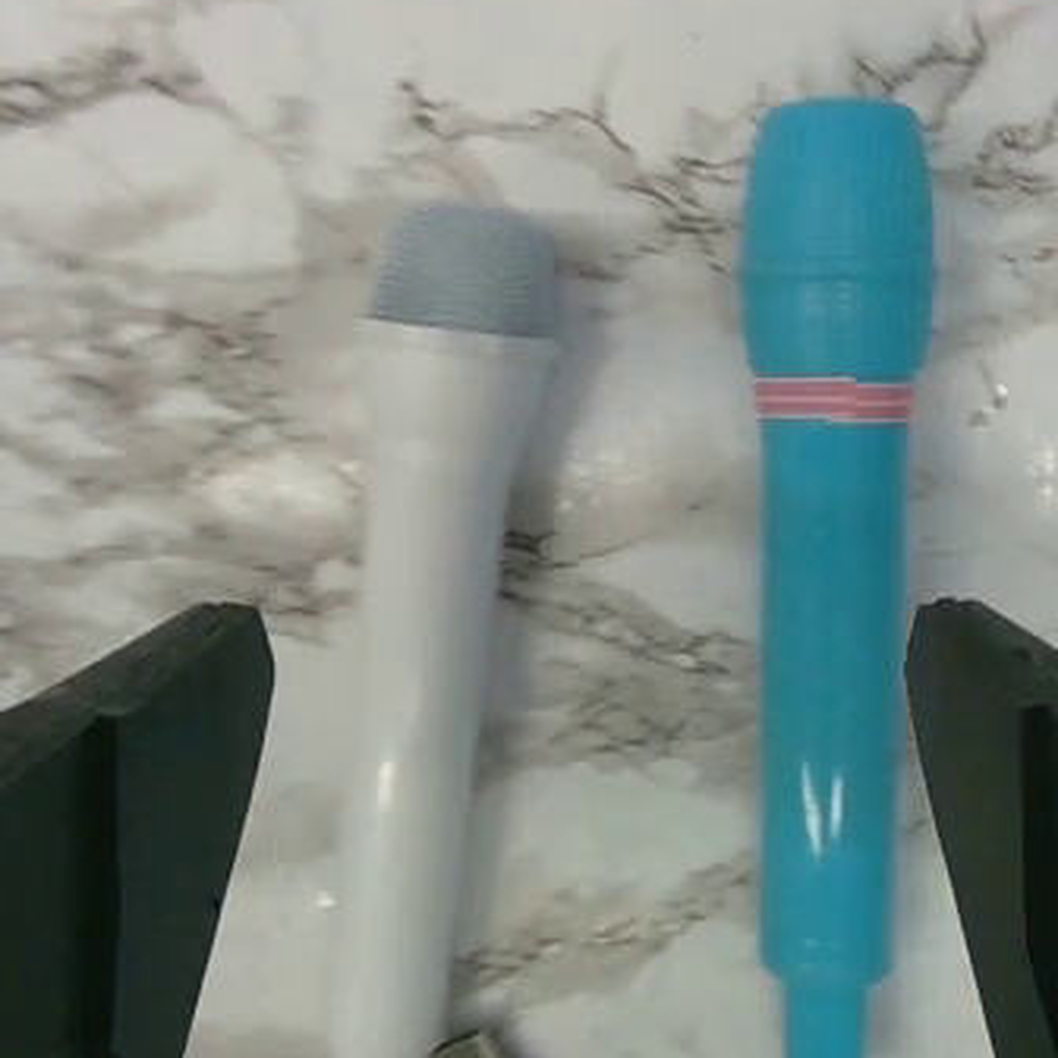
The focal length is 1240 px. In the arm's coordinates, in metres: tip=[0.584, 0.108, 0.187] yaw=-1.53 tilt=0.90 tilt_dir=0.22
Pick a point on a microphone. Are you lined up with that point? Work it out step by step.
Microphone: pixel (458, 332)
Going straight down, the gripper lands at: (759, 547)
Error right in the picture ≈ -0.061 m
Error up in the picture ≈ 0.052 m
Picture right, in the arm's axes = (cos(yaw), sin(yaw)) = (cos(-1.53), sin(-1.53)) = (0.041, -0.999)
Picture up, in the arm's axes = (-sin(yaw), cos(yaw)) = (0.999, 0.041)
Move = error right × picture right + error up × picture up = -0.061 × (0.041, -0.999) + 0.052 × (0.999, 0.041) = (0.049, 0.063) m
New position = tip + move = (0.584, 0.108) + (0.049, 0.063) = (0.633, 0.171) m
Length of the move = √(0.049² + 0.063²) = 0.080 m
Lined up (within 0.02 m)? 0.080 ≥ 0.02, so no
